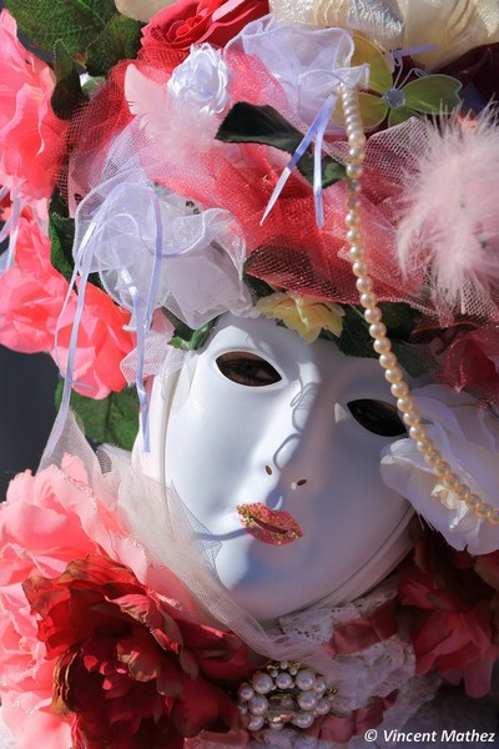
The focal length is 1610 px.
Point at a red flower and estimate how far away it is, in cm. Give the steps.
Pixel: (131, 660)
Edge pixels: (24, 583), (233, 728)
Size in pixels = sqrt((233 - 24)**2 + (728 - 583)**2) = 254 px
Actual size ~ 13.6 cm
Distance from the camera = focal length * actual size / size in pixels = 1610 * 13.6 / 254 = 86.2 cm
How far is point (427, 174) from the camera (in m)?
0.787
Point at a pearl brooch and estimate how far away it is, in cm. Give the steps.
Pixel: (285, 697)
Edge pixels: (237, 703), (334, 690)
Size in pixels = sqrt((334 - 237)**2 + (703 - 690)**2) = 98 px
Actual size ~ 5.6 cm
Distance from the camera = focal length * actual size / size in pixels = 1610 * 5.6 / 98 = 92.0 cm
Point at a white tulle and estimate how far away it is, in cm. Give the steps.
Pixel: (302, 61)
Edge pixels: (241, 31), (366, 84)
Size in pixels = sqrt((366 - 241)**2 + (84 - 31)**2) = 136 px
Actual size ~ 6.9 cm
Distance from the camera = focal length * actual size / size in pixels = 1610 * 6.9 / 136 = 81.7 cm
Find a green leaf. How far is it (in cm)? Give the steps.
Pixel: (275, 136)
Edge pixels: (227, 112), (344, 176)
Size in pixels = sqrt((344 - 227)**2 + (176 - 112)**2) = 133 px
Actual size ~ 6.5 cm
Distance from the camera = focal length * actual size / size in pixels = 1610 * 6.5 / 133 = 78.7 cm
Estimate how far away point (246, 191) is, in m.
0.826
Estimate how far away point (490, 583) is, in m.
0.941
